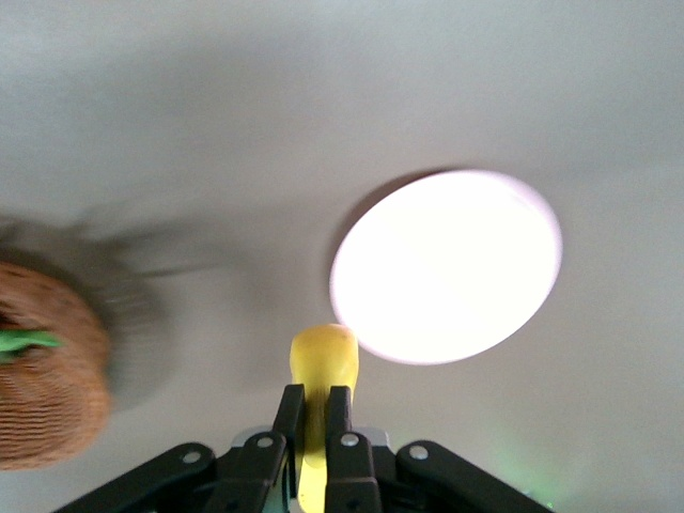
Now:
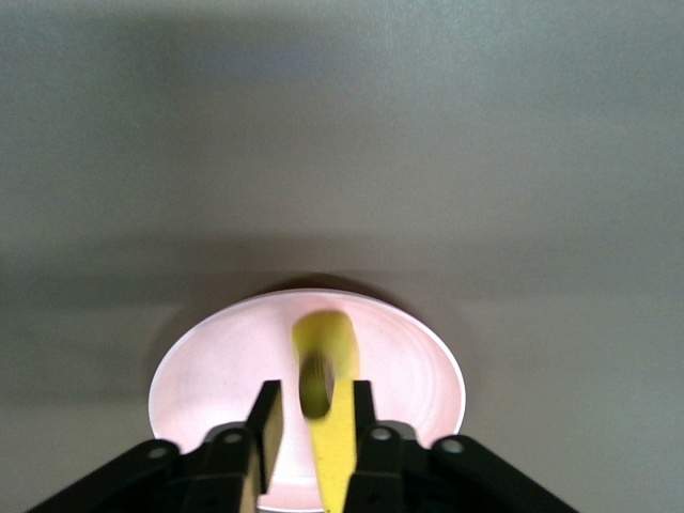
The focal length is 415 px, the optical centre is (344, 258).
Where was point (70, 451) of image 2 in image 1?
[274, 340]
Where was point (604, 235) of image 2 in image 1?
[647, 90]
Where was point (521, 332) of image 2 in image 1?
[593, 183]
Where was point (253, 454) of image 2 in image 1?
on the gripper
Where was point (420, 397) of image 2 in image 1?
[523, 248]
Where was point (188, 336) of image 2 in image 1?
[359, 224]
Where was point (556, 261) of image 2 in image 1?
[612, 119]
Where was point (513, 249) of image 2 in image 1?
[577, 117]
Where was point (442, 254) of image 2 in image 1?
[524, 132]
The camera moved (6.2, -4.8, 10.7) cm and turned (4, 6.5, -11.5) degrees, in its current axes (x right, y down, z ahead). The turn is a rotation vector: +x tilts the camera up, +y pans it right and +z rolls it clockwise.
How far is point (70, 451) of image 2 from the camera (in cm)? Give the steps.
Same point in image 1: (274, 340)
Lens distortion: small
Without the rotation = (274, 340) rotated by (-4, -6.5, 11.5) degrees = (204, 352)
Disparity in x = 204 - 70 = 134 px
Pixels from centre = 204 - 344 = -140 px
Depth = (focal length * move right - pixels from centre * move ahead) / disparity = (415 * 6.2 - (-140) * 10.7) / 134 = (2573 - (-1498)) / 134 = 4071 / 134 = 30.4 cm
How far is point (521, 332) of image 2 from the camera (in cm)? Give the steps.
Same point in image 1: (593, 183)
Lens distortion: small
Without the rotation = (593, 183) rotated by (-4, -6.5, 11.5) degrees = (538, 259)
Disparity in y = 259 - 332 = -73 px
Pixels from centre = 259 - 258 = 1 px
Depth = (focal length * move down - pixels from centre * move ahead) / disparity = (415 * (-4.8) - 1 * 10.7) / (-73) = (-1992 - 10.7) / (-73) = -2002.7 / (-73) = 27.4 cm
